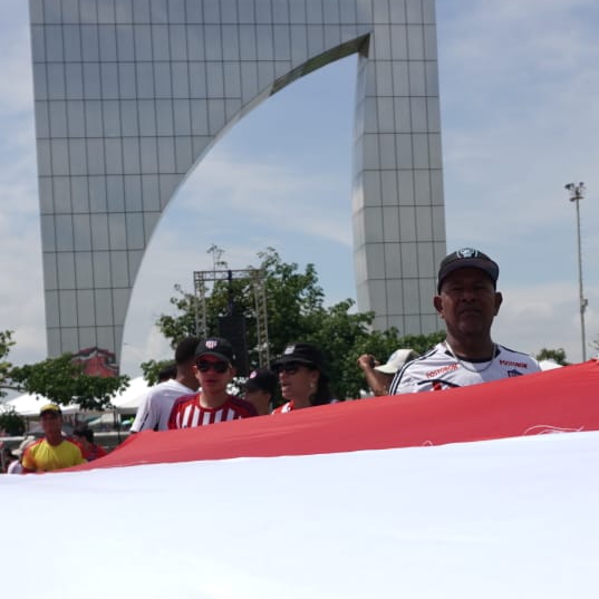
Question: Does the man in white jersey at (465, 330) surpass 17 cm in width?
Answer: yes

Question: distance from camera to the man in white jersey at (465, 330)? In cm, please.
Answer: 416

